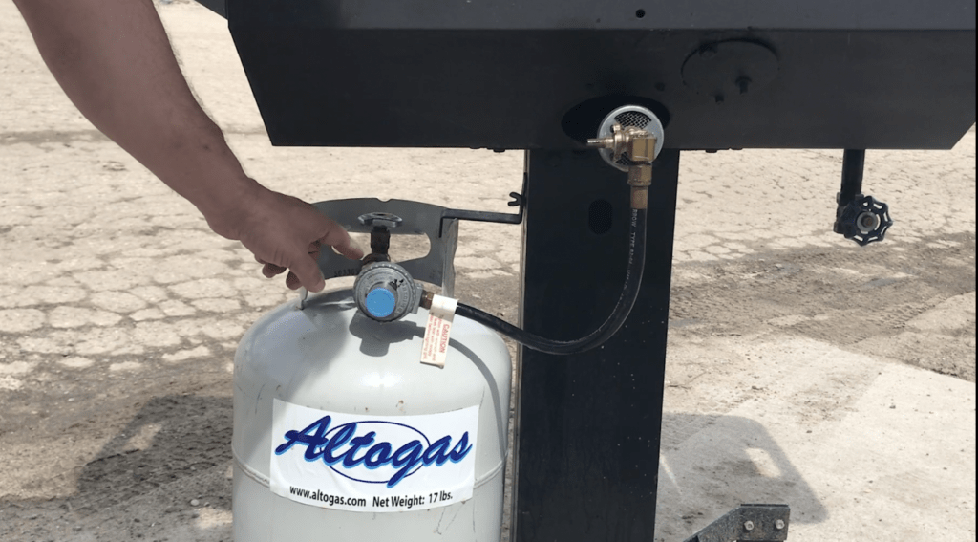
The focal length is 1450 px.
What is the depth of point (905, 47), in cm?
145.7
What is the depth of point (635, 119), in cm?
154.5
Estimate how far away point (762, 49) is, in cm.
146.1
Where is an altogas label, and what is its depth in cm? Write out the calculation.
Position in the image: (372, 458)
Edges: (272, 456), (474, 462)
Size in the image = √((474 - 272)² + (462 - 456)²) = 202 px
True size ≈ 22.4 cm
Depth = focal length × true size / size in the image = 1450 × 22.4 / 202 = 160.8 cm
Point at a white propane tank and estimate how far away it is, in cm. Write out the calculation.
Position in the image: (368, 429)
Edges: (235, 412), (504, 445)
Size in the image = √((504 - 235)² + (445 - 412)²) = 271 px
True size ≈ 30.5 cm
Depth = focal length × true size / size in the image = 1450 × 30.5 / 271 = 163.2 cm
